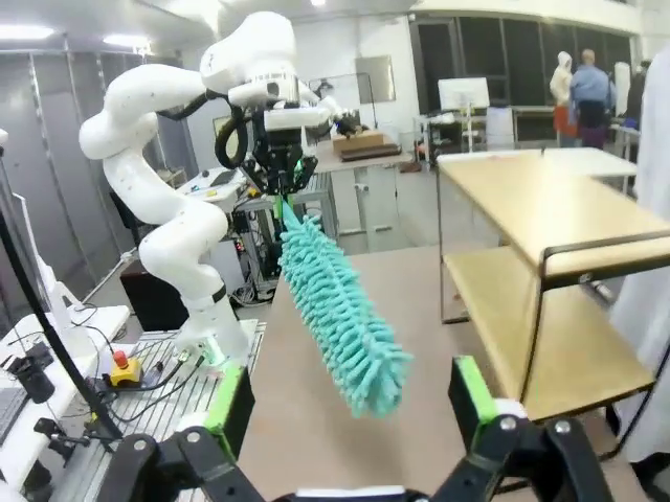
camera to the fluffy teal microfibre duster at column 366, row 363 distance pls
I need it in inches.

Its depth is about 14.6in.

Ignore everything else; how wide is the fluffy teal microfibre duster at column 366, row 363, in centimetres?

Approximately 8.6cm.

